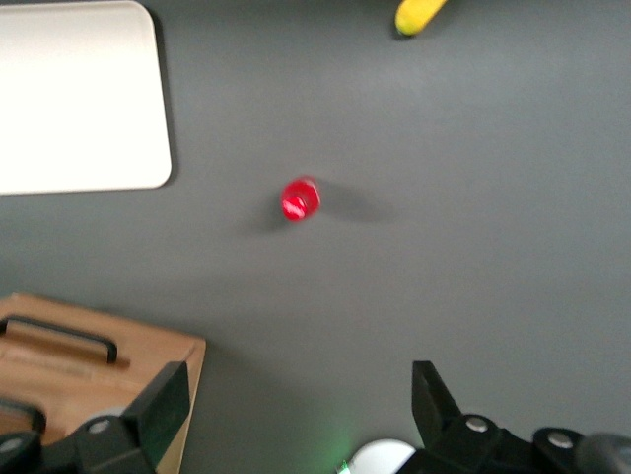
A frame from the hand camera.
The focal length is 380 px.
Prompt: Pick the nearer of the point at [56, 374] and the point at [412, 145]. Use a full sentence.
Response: Comparing how far the point at [56, 374] and the point at [412, 145] are from the camera, the nearer is the point at [56, 374].

